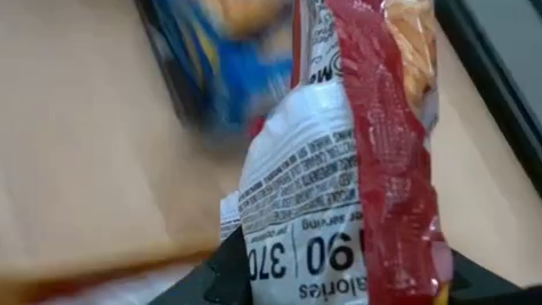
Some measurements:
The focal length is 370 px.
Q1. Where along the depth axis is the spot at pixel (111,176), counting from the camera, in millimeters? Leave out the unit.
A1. 272

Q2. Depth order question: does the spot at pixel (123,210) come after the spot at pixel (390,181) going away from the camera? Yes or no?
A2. Yes

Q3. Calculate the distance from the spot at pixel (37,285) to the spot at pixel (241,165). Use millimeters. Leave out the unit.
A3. 160

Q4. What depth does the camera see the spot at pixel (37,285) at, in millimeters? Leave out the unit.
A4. 237

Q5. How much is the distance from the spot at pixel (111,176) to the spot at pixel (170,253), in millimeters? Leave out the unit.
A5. 72

